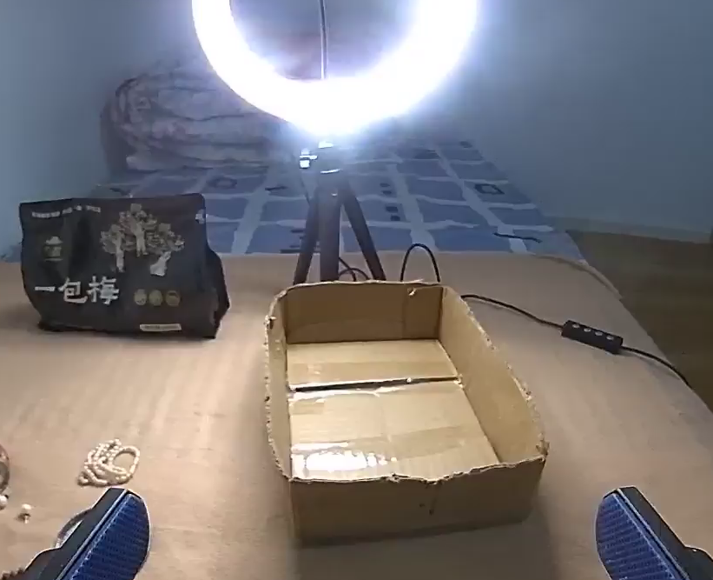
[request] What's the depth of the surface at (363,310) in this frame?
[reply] Seen from the camera, the surface at (363,310) lies at a depth of 52.6 centimeters.
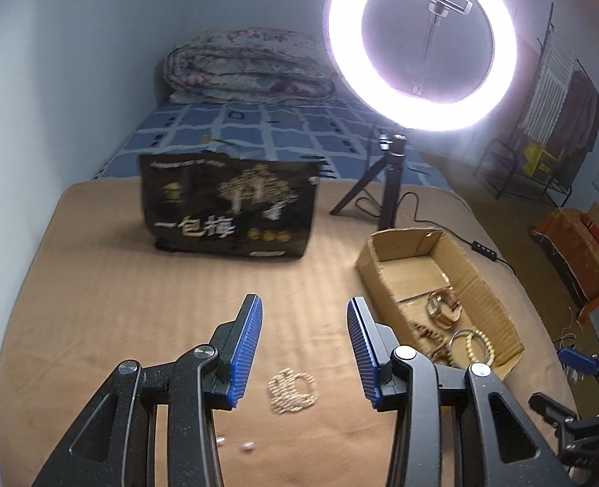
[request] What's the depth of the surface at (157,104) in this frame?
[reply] Seen from the camera, the surface at (157,104) lies at a depth of 83.7 centimeters.
